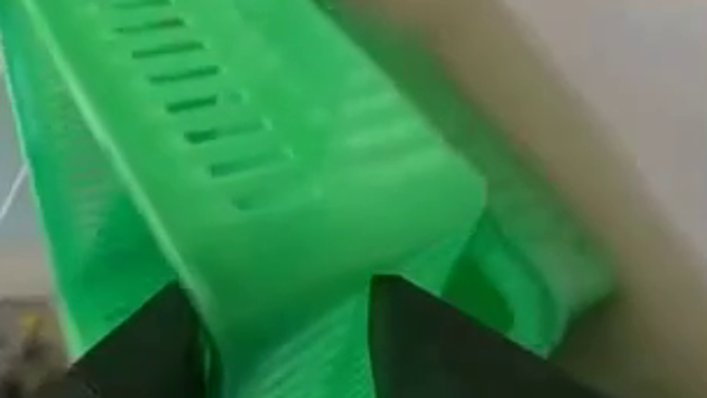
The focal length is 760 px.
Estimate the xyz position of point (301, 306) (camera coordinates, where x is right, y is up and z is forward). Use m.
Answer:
(-0.007, -0.014, 0.103)

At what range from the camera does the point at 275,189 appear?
0.114 m

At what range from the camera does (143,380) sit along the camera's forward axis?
0.230 feet

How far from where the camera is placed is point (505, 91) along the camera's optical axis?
20.7cm

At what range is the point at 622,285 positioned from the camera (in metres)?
0.192

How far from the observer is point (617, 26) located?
33.6 cm

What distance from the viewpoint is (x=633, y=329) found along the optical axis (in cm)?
18.8

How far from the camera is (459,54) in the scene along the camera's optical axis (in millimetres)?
214

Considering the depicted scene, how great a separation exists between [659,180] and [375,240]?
0.803 feet

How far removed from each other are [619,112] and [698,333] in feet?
0.562

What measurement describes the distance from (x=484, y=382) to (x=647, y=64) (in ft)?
0.929

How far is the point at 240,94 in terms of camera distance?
0.127 m

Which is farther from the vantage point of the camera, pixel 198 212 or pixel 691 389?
pixel 691 389

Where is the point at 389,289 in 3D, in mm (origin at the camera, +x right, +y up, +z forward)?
(4, -12, 102)

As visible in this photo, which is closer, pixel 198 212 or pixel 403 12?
pixel 198 212

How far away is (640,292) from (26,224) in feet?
0.648

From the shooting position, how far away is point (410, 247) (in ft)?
0.384

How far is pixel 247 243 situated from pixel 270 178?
14 mm

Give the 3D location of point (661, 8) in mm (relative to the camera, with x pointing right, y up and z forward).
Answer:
(121, 77, 324)

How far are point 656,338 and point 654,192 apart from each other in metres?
0.157
